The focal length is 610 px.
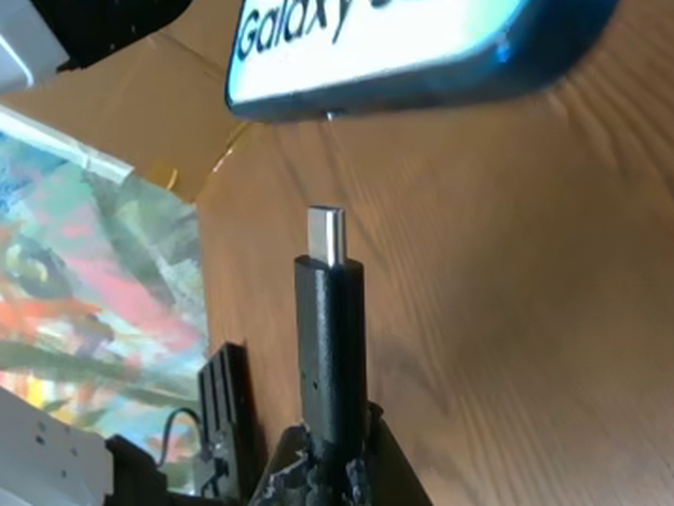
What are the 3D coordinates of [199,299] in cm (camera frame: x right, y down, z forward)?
(-25.0, 8.4, 110.6)

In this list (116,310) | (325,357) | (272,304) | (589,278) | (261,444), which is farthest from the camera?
(116,310)

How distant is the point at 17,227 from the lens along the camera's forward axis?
3.060ft

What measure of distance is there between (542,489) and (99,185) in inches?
30.86

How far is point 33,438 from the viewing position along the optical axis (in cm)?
37.0

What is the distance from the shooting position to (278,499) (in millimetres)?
70

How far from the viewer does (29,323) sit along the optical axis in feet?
3.456

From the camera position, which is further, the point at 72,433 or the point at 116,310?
the point at 116,310

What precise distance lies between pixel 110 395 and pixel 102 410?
50 millimetres

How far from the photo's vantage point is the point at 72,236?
965 millimetres

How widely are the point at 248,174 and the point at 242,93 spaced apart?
2.408ft

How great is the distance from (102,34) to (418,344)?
1.061 feet

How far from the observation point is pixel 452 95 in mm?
59

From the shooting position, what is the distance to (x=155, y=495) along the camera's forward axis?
443mm

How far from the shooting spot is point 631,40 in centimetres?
41.5

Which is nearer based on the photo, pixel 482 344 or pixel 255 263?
pixel 482 344

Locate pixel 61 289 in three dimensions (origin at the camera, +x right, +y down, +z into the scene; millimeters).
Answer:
(-467, 62, 1023)

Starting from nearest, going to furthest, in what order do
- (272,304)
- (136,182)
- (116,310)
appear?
(272,304), (136,182), (116,310)

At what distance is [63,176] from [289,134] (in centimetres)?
37.4

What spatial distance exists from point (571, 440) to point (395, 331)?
0.172m

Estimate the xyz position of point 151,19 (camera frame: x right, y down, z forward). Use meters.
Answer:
(-0.065, -0.082, 0.212)

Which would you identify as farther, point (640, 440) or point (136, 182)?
point (136, 182)

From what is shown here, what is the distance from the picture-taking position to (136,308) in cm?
108.6
